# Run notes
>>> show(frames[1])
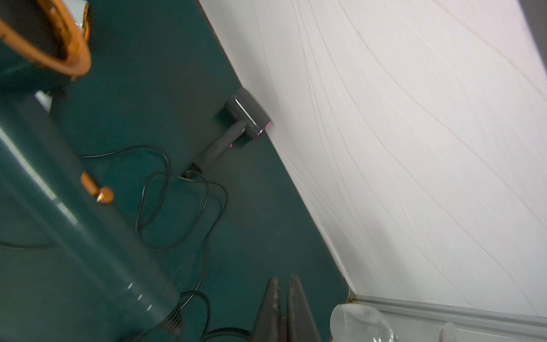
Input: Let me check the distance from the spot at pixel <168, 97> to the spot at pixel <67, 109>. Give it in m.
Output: Around 0.174 meters.
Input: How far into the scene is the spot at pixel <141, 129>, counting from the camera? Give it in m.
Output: Around 0.442 meters.
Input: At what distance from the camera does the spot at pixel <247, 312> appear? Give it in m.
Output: Around 0.480 meters.
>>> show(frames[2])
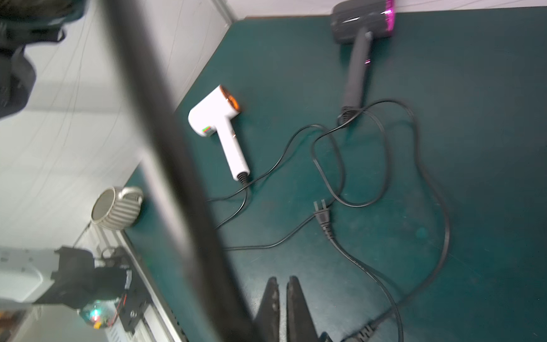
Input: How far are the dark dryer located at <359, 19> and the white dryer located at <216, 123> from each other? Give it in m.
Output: Around 0.338 meters.
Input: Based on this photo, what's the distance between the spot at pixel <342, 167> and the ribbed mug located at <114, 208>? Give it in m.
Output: Around 0.483 meters.
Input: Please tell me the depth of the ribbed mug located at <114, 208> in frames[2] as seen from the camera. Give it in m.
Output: Around 0.470 meters.
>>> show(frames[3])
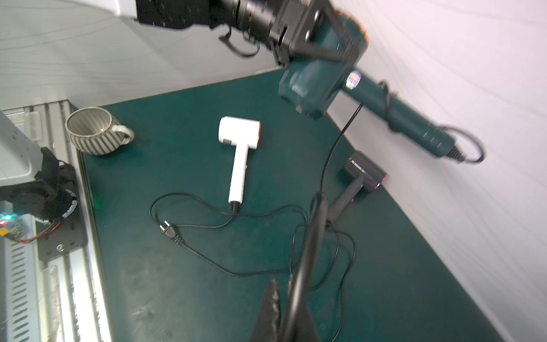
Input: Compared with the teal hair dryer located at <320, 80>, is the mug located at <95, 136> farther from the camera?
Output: Yep.
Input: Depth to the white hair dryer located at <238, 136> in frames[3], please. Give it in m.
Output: Around 0.595 meters.
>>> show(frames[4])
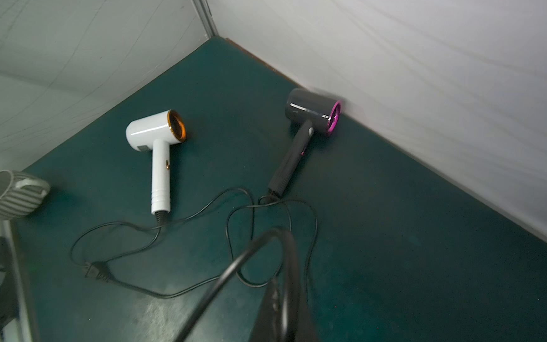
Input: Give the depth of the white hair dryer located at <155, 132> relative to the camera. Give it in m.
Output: Around 0.511 meters.
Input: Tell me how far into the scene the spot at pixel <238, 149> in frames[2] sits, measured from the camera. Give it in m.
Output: Around 0.421 meters.
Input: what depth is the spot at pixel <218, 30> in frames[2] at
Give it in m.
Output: Around 0.724 meters.
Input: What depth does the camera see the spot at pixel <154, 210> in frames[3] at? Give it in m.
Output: Around 0.514 meters.
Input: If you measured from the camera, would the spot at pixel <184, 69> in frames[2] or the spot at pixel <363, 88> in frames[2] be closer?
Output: The spot at pixel <363, 88> in frames[2].
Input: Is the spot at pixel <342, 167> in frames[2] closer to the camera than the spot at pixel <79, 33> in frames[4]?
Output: Yep.
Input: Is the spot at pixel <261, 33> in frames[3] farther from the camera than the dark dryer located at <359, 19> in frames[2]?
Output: Nope.
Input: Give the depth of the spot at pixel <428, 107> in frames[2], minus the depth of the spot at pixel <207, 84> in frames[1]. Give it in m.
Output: -0.237 meters.
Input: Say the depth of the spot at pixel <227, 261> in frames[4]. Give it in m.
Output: Around 0.410 meters.
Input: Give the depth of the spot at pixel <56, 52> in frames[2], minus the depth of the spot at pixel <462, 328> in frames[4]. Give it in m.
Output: 0.249 meters.
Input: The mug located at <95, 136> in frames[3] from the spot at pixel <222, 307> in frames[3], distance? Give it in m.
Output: Around 0.457 meters.
